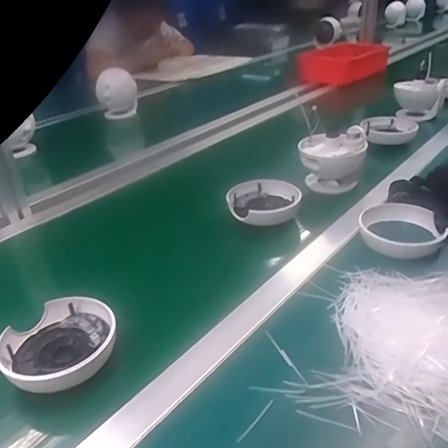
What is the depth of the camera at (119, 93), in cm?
129.4
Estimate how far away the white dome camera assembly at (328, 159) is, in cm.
81.6
